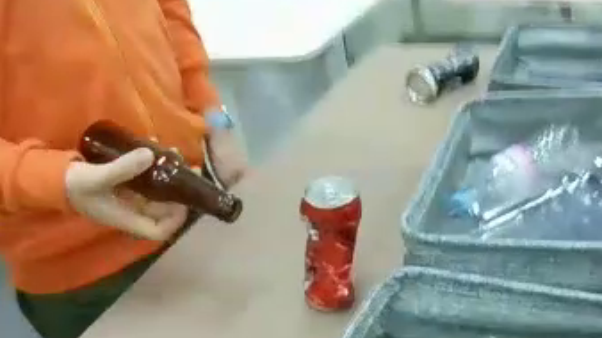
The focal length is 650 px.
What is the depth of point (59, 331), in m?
0.90
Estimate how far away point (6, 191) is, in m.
0.59
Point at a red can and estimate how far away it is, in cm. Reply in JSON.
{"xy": [330, 242], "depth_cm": 58.1}
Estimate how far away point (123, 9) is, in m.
0.74
